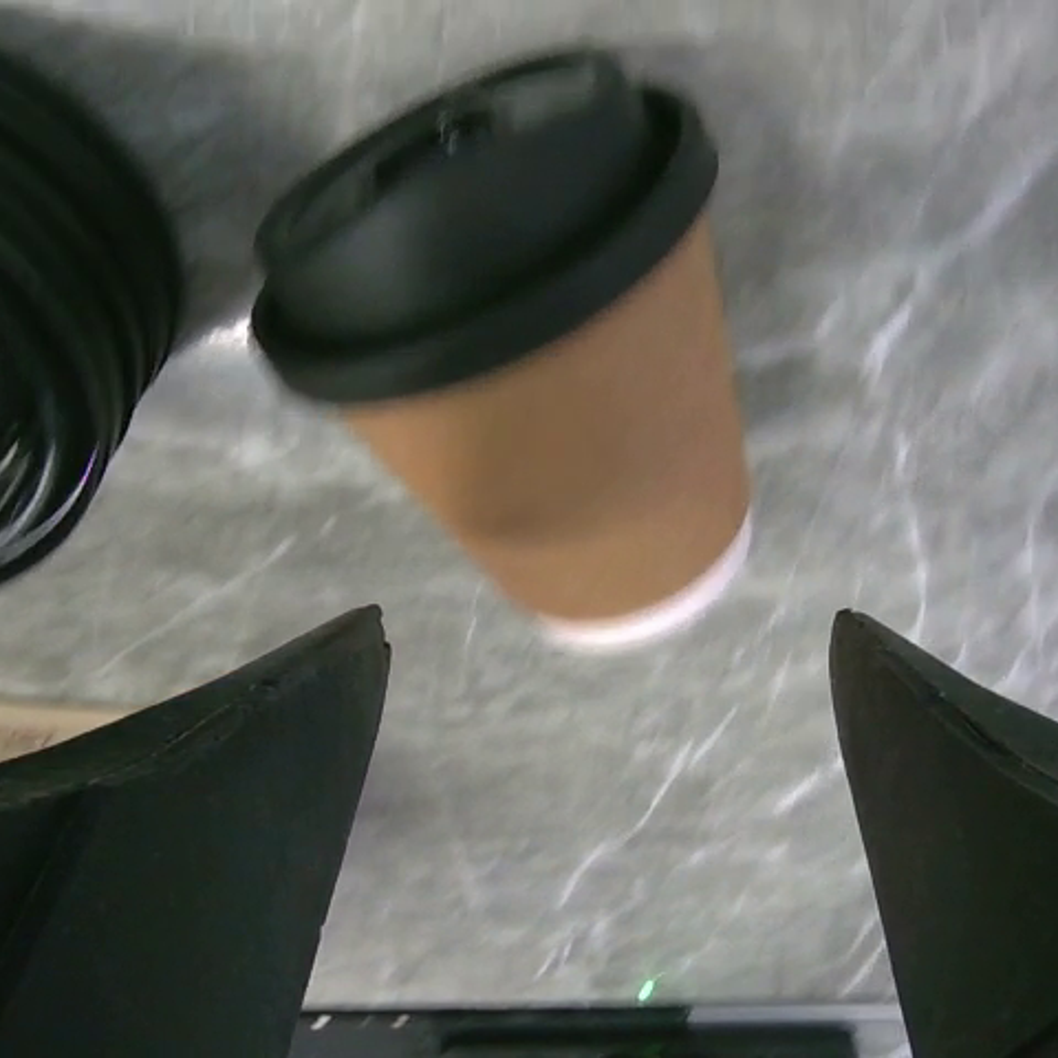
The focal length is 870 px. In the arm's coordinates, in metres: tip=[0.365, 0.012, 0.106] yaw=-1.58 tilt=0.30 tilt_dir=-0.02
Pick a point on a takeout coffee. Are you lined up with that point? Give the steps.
Takeout coffee: at (552, 419)
Where the gripper would land: (607, 547)
Offset right in the picture ≈ -0.008 m
Offset up in the picture ≈ 0.031 m
Picture right, in the arm's axes = (cos(yaw), sin(yaw)) = (cos(-1.58), sin(-1.58)) = (-0.009, -1.000)
Picture up, in the arm's axes = (-sin(yaw), cos(yaw)) = (1.000, -0.009)
Move = offset right × picture right + offset up × picture up = -0.008 × (-0.009, -1.000) + 0.031 × (1.000, -0.009) = (0.031, 0.008) m
Target = tip + move = (0.365, 0.012) + (0.031, 0.008) = (0.396, 0.020) m
Length of the move = √(0.031² + 0.008²) = 0.032 m
Lined up (within 0.02 m)? 0.032 ≥ 0.02, so no
